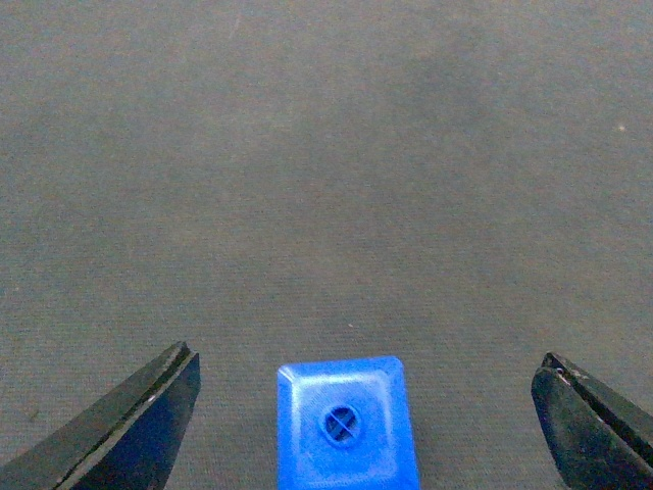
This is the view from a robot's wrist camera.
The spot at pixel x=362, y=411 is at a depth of 13.2 centimeters.
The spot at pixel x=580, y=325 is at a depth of 21.8 centimeters.
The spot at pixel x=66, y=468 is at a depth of 6.2 centimeters.
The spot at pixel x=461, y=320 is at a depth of 22.3 centimeters.
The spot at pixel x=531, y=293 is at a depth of 22.9 centimeters.
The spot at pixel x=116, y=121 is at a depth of 32.5 centimeters.
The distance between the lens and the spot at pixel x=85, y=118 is 32.9 centimeters.
